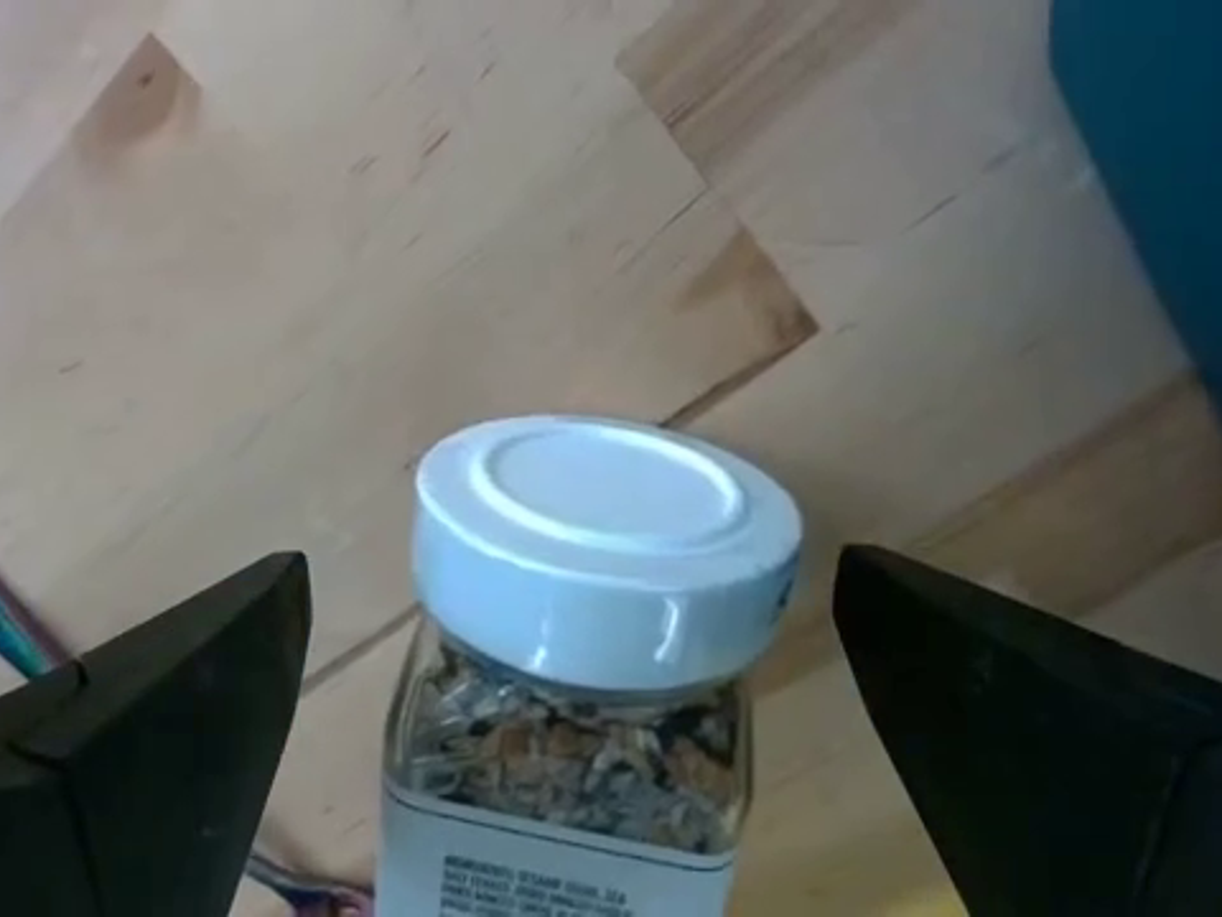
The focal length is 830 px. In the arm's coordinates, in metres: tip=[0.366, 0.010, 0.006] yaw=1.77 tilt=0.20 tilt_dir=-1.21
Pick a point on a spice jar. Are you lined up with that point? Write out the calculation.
Spice jar: pixel (581, 648)
Spot straight below the gripper: (595, 595)
Gap right in the image ≈ 0.001 m
Gap up in the image ≈ 0.009 m, ignoring height (the point only appears below the landing spot because of the viewpoint)
Image right, in the arm's axes = (cos(yaw), sin(yaw)) = (cos(1.77), sin(1.77)) = (-0.198, 0.980)
Image up, in the arm's axes = (-sin(yaw), cos(yaw)) = (-0.980, -0.198)
Move = gap right × image right + gap up × image up = 0.001 × (-0.198, 0.980) + 0.009 × (-0.980, -0.198) = (-0.009, -0.001) m
New position = tip + move = (0.366, 0.010) + (-0.009, -0.001) = (0.357, 0.009) m
Distance to move = √((-0.009)² + (-0.001)²) = 0.009 m
Lined up (within 0.02 m)? 0.009 < 0.02, so yes
